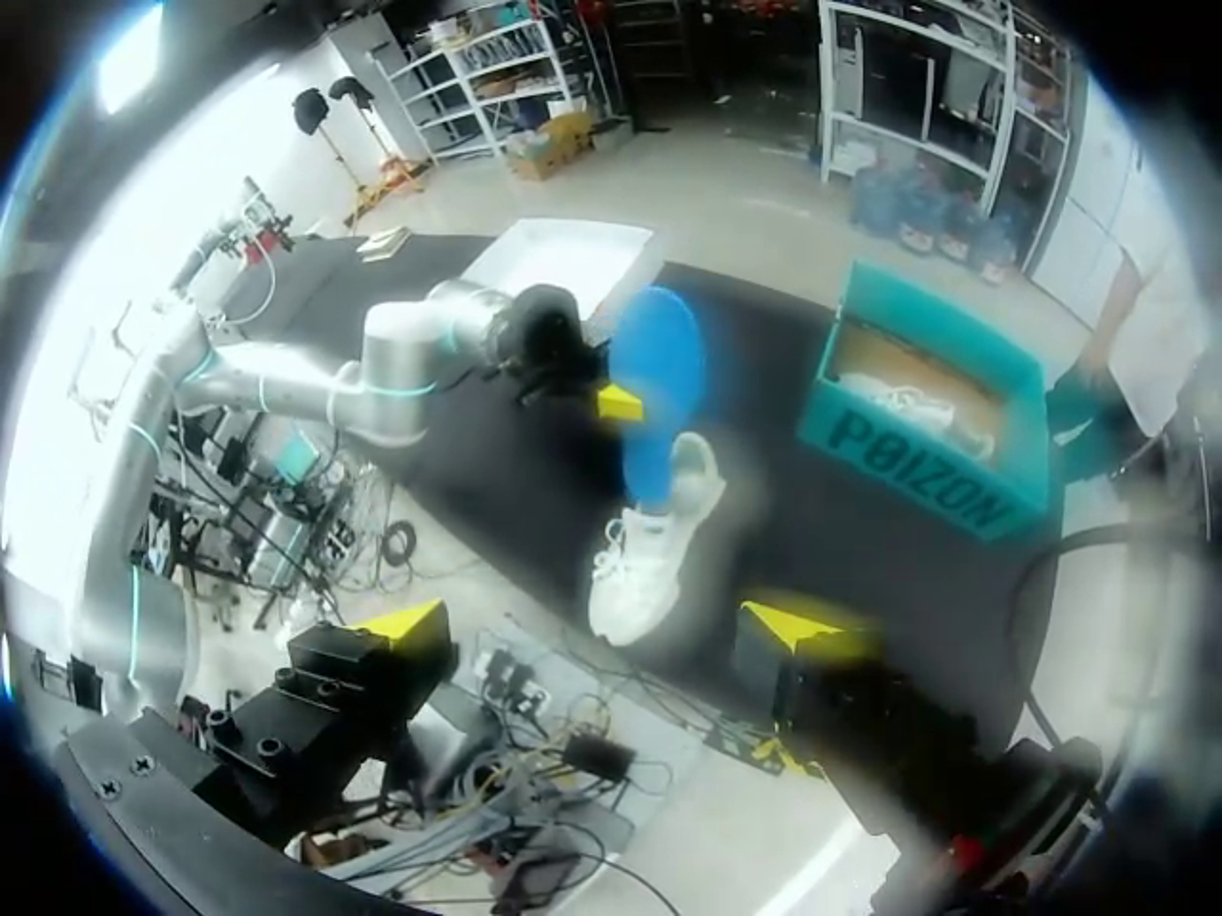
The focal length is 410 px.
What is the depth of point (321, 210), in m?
3.002
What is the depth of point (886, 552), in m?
0.466
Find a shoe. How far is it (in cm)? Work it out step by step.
Location: (634, 581)
Edge pixels: (609, 643), (696, 433)
Size in the image = √((696 − 609)² + (643 − 433)²) = 227 px
Real size ≈ 28.5 cm
Distance from the camera = focal length × real size / size in the image = 410 × 28.5 / 227 = 51.5 cm
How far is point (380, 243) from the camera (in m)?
1.171
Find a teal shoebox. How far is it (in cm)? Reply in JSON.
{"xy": [898, 334], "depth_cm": 56.4}
